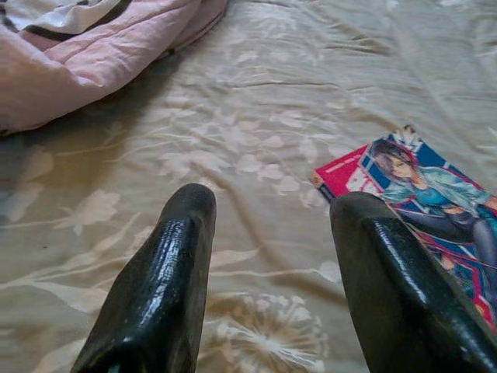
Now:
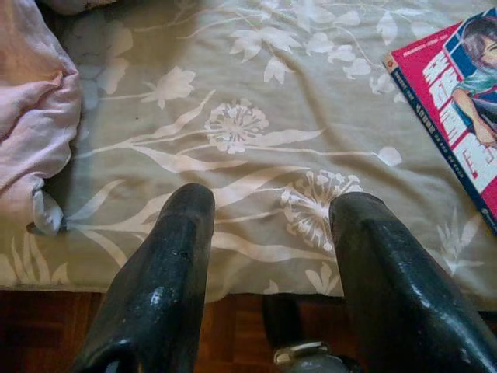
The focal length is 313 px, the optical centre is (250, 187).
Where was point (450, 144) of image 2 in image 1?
hidden
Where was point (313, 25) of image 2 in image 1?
[241, 147]
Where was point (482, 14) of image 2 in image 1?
[384, 138]
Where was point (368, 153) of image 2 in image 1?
[308, 270]
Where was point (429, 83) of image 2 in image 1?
hidden
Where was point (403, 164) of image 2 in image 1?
hidden
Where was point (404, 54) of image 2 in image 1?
[326, 171]
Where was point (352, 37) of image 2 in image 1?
[277, 158]
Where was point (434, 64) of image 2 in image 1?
[355, 179]
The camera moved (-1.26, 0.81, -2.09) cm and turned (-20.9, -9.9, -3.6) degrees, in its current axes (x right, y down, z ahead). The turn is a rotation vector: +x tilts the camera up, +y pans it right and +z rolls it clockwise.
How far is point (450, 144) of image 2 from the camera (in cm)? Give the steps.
Same point in image 1: hidden, so can't triangulate
Estimated depth ≈ 27.1 cm
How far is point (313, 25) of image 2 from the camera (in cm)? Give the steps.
Same point in image 1: (241, 147)
Lens distortion: small
Without the rotation = (241, 147) rotated by (20.9, 9.9, 3.6) degrees = (305, 19)
Shift in x = 305 - 313 = -8 px, too small to triangulate
Estimated depth ≈ 31.7 cm
